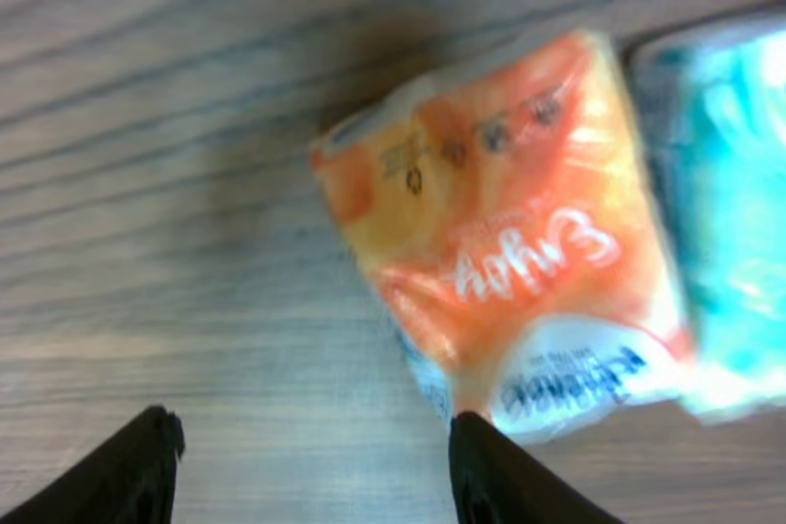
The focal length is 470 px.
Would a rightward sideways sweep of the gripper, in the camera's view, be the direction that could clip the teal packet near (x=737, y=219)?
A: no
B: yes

B: yes

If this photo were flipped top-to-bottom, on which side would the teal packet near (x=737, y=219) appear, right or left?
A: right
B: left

A: right

